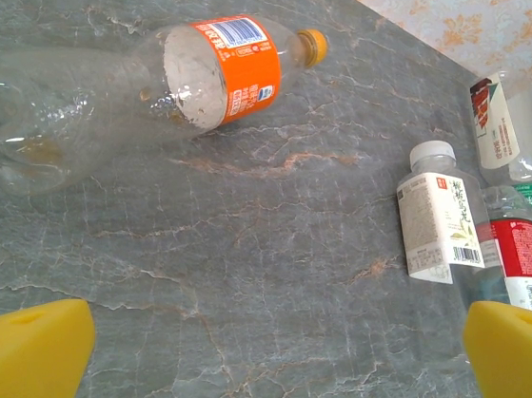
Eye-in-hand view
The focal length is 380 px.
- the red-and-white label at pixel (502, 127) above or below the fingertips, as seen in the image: above
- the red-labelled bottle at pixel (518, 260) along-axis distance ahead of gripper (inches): 7
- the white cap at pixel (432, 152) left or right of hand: right
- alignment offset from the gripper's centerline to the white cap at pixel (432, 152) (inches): right: 6, then down: 2
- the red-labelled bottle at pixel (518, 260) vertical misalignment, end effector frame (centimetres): down: 13
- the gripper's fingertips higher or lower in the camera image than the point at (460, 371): higher
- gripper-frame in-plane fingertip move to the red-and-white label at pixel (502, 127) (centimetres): right: 25, then down: 5
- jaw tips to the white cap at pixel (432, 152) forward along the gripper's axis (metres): 0.26
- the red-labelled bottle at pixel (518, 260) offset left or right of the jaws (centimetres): right: 20
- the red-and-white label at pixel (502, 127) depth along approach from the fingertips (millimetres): 332
